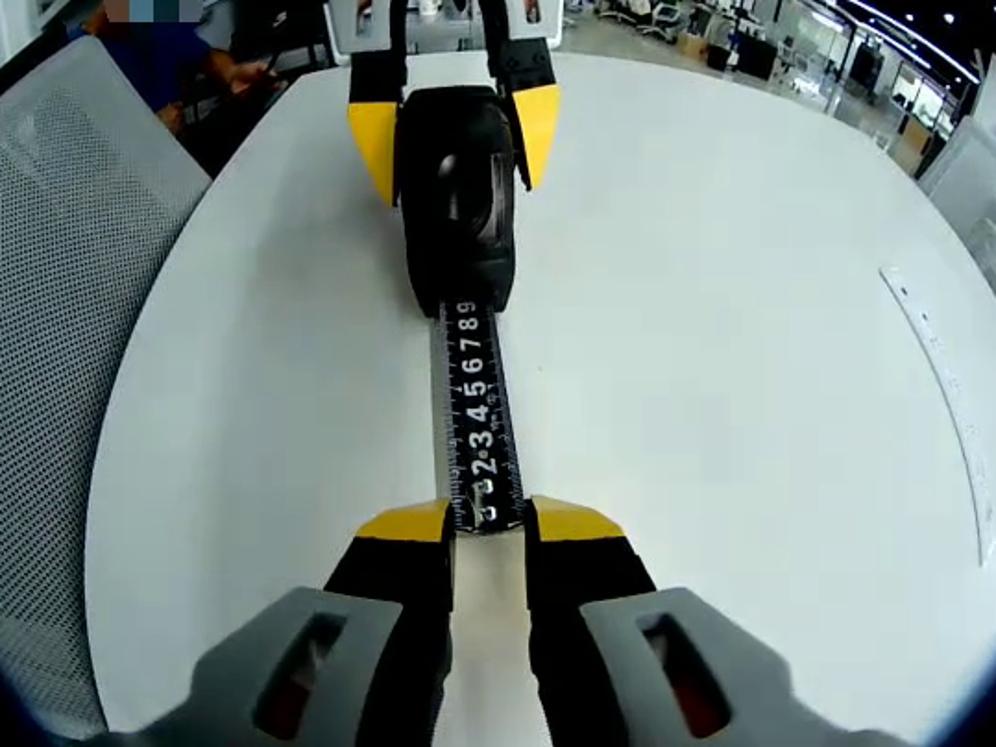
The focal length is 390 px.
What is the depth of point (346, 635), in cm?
4.5
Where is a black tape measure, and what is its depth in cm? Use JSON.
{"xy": [483, 450], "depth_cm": 12.9}
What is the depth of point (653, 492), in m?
0.129
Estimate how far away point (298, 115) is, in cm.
33.6
